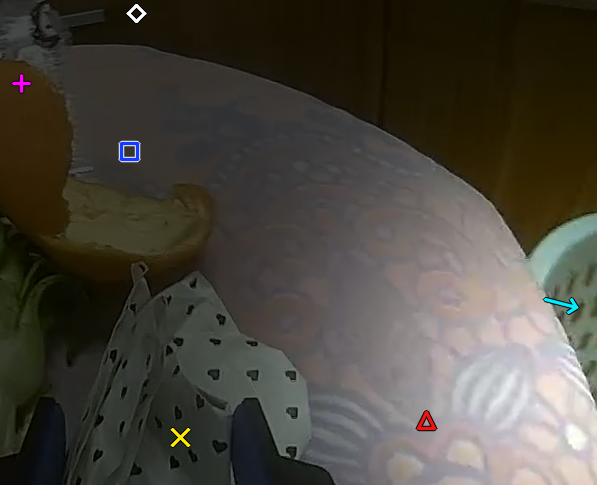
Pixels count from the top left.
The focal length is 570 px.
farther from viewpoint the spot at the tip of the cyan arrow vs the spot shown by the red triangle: spot at the tip of the cyan arrow
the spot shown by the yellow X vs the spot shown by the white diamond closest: spot shown by the yellow X
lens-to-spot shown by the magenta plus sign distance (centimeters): 14.5
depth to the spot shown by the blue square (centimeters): 25.6
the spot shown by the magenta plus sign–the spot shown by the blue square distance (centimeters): 11.1
